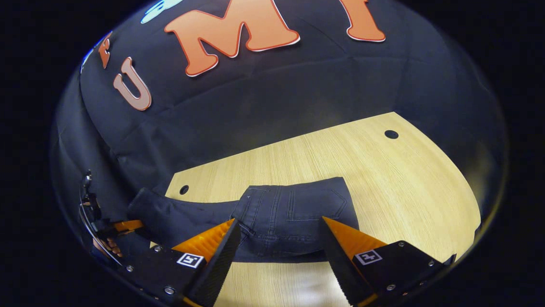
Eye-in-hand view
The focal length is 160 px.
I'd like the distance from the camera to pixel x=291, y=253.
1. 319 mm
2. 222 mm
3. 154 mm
2.
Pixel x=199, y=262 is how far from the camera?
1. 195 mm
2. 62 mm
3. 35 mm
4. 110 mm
2.
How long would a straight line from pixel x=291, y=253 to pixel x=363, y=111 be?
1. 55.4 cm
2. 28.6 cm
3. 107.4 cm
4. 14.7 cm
1.
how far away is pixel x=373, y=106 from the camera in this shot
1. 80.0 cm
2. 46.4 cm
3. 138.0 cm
2.
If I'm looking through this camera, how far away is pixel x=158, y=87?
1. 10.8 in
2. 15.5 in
2.
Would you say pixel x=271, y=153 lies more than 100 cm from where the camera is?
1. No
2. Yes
1.
